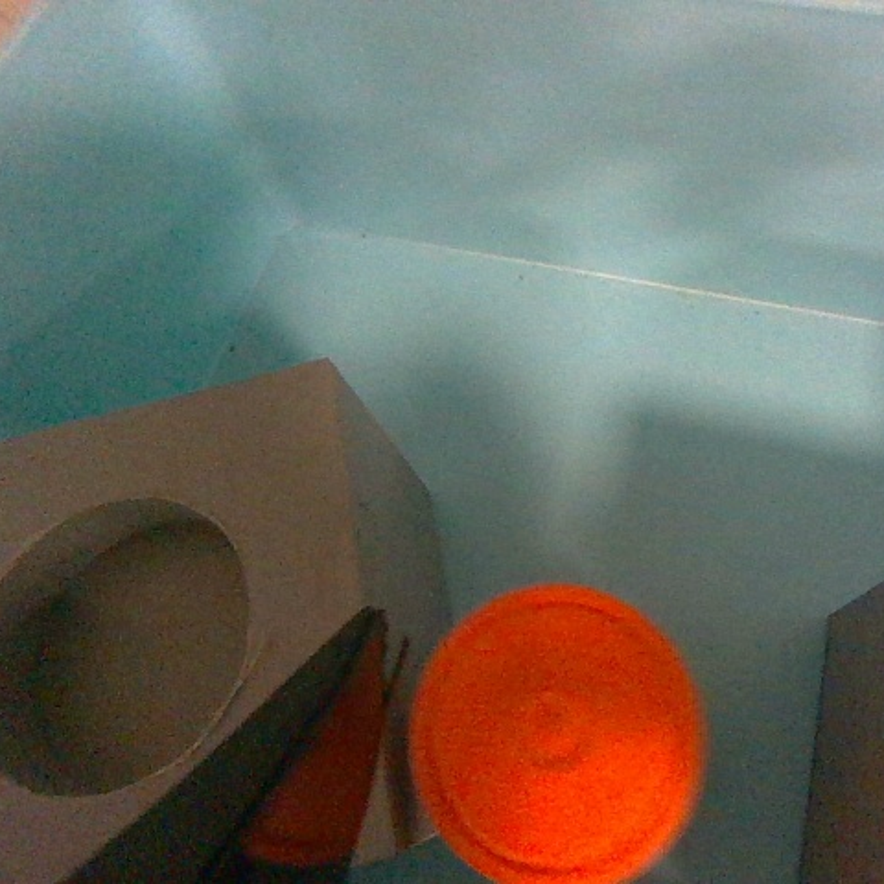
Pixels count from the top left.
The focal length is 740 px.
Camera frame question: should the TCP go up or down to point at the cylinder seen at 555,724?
Down
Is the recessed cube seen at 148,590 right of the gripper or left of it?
Left
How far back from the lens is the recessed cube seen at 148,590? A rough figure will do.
5 inches
